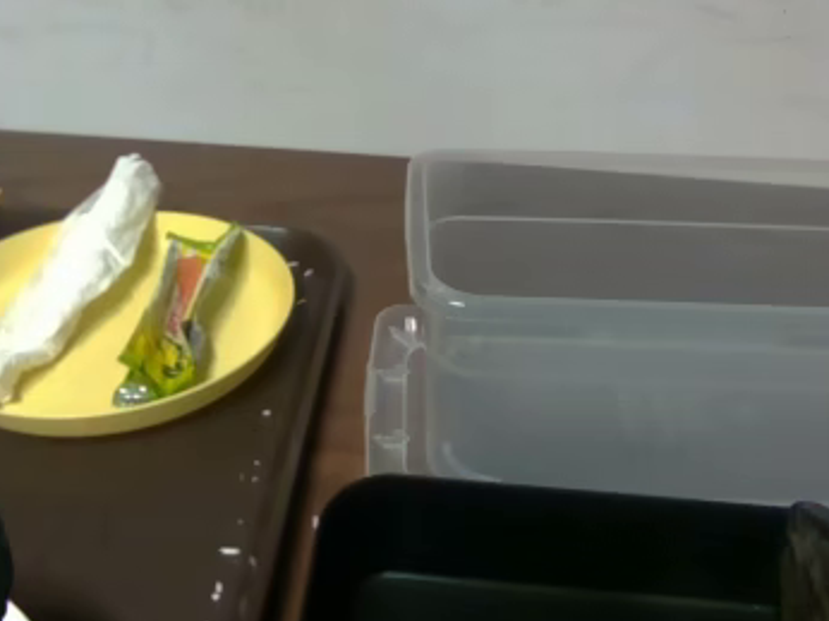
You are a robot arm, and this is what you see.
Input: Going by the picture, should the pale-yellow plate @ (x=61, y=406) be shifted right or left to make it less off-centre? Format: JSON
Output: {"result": "right"}
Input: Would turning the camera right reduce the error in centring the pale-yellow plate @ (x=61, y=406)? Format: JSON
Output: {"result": "no"}
